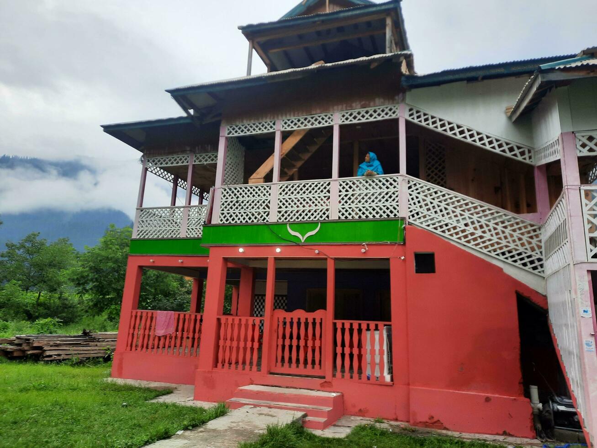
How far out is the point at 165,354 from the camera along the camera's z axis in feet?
30.6

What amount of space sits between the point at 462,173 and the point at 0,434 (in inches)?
387

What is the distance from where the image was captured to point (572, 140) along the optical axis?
5355mm

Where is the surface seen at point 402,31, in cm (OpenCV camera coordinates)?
(245, -454, 888)

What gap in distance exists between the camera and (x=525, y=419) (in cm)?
572

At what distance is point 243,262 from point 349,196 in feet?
10.5

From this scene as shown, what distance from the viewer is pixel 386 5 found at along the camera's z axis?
7641 mm

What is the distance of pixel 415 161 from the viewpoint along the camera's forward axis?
10680 mm

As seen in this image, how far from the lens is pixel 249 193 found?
828 cm

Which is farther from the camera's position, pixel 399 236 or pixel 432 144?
pixel 432 144

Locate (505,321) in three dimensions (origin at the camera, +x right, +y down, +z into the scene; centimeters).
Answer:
(341, 160, 618)

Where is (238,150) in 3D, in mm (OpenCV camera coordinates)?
(-1562, -1926, 9805)

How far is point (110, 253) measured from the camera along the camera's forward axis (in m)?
21.0

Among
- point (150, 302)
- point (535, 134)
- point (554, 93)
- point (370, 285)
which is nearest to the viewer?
point (554, 93)

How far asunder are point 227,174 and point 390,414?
242 inches

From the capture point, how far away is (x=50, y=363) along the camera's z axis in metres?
11.8

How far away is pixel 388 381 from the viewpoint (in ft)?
21.5

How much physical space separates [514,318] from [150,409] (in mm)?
6268

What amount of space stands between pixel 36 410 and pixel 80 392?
155 centimetres

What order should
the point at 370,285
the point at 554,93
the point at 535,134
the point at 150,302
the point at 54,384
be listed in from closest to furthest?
the point at 554,93
the point at 535,134
the point at 54,384
the point at 370,285
the point at 150,302

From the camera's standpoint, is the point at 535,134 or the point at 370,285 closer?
the point at 535,134

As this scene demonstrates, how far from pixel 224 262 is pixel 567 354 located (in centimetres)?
626

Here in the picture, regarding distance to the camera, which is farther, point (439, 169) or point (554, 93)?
point (439, 169)
